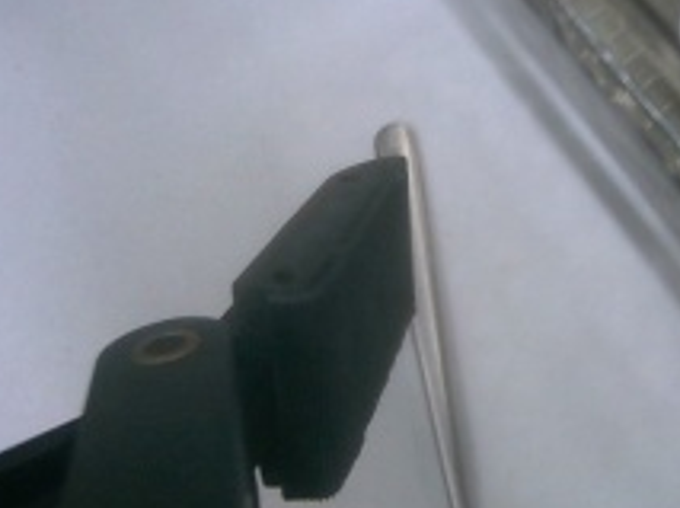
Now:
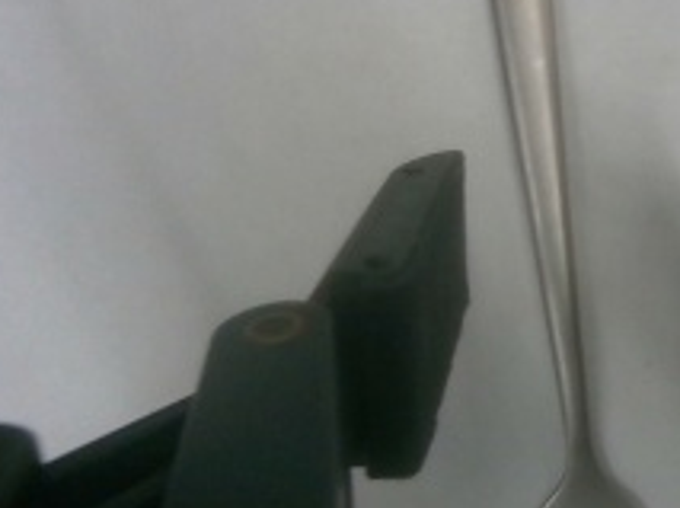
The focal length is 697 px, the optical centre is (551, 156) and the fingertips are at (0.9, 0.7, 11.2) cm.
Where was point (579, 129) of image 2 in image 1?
[452, 317]
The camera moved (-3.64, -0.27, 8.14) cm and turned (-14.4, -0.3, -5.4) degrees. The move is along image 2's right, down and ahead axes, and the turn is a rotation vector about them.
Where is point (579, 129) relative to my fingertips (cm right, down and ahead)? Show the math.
Same point in image 1: (452, 317)
Lens distortion: small
With the camera's turn undone = (452, 317) rotated by (14.4, 0.3, 5.4) degrees = (452, 130)
Disparity in x = 452 - 579 = -127 px
Pixels from centre = 452 - 551 = -99 px
Depth = (focal length * move right - pixels from centre * move ahead) / disparity = (697 * (-3.64) - (-99) * 8.14) / (-127) = (-2537.08 - (-805.86)) / (-127) = -1731.22 / (-127) = 13.6 cm
Right of the camera = (x - centre x) * depth / focal length = (579 - 551) * 13.6 / 697 = 0.5 cm
Down from the camera = (y - centre y) * depth / focal length = (129 - 156) * 13.6 / 697 = -0.5 cm
Offset = (right, down, depth) - fingertips = (0.5, -0.5, 13.6) - (0.9, 0.7, 11.2) = (-0.4, -1.2, 2.4) cm
Between the fingers? no
